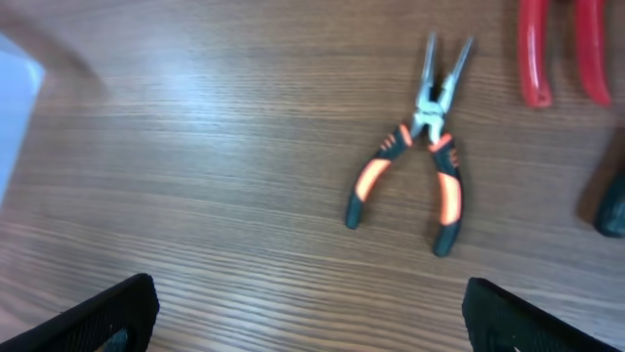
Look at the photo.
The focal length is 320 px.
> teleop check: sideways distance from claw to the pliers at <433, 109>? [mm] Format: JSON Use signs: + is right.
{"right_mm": 89}
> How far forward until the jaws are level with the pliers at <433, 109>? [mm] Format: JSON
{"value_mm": 158}
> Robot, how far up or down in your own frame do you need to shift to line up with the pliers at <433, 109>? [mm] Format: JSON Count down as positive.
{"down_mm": -19}
